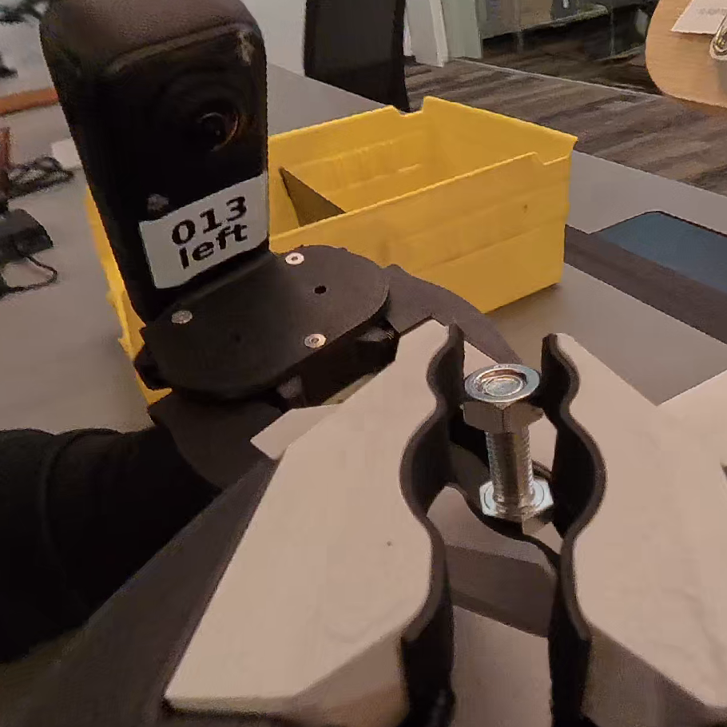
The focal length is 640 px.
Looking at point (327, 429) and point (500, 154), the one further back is point (500, 154).
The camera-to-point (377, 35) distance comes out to 1513 mm.
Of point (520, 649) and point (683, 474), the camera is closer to point (683, 474).
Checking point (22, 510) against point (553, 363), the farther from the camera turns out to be point (22, 510).
